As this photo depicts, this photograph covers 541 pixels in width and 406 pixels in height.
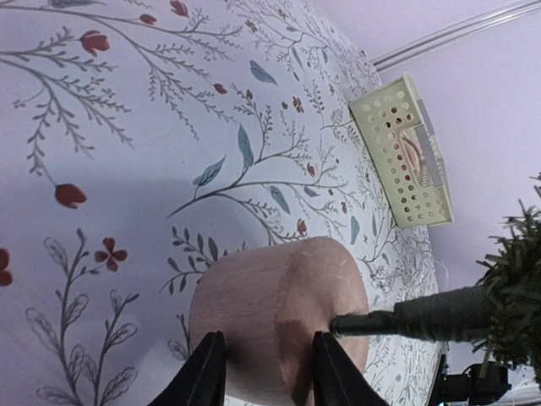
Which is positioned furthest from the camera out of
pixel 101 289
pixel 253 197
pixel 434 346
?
pixel 434 346

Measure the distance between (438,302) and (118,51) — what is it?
0.171m

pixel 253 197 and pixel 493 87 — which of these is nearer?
pixel 253 197

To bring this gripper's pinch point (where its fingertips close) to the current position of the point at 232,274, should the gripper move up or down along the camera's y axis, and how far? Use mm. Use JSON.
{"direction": "up", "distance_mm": 22}

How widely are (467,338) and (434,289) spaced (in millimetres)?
580

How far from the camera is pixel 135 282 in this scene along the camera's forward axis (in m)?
0.099

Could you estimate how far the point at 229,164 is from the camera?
156mm

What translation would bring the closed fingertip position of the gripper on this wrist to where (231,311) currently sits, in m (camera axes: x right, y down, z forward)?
(-0.013, -0.012, 0.003)

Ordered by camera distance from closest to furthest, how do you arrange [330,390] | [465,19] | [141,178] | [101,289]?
[330,390] → [101,289] → [141,178] → [465,19]

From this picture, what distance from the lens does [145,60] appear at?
12.7 centimetres

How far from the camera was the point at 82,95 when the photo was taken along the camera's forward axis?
9.7 cm

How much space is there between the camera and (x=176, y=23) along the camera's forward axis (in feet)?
0.488

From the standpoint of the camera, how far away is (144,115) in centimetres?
12.0

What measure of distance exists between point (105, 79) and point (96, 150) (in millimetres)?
35

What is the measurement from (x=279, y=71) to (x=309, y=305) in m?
0.199

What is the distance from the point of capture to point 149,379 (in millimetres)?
89

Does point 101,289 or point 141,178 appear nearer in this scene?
point 101,289

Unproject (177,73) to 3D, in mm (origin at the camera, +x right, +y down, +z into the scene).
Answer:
(-49, -68, 141)

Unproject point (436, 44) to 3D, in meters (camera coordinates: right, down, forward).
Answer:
(0.433, -0.397, 0.581)

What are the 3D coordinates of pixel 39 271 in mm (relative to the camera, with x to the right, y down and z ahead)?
(-75, 24, 72)

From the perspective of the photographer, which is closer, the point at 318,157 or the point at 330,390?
the point at 330,390

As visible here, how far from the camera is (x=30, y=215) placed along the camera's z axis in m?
0.074

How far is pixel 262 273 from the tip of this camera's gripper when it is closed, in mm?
26

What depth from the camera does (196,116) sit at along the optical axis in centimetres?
14.5

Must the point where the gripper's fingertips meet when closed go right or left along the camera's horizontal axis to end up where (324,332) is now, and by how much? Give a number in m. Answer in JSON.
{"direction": "right", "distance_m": 0.019}

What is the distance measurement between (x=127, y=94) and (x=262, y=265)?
0.313 ft
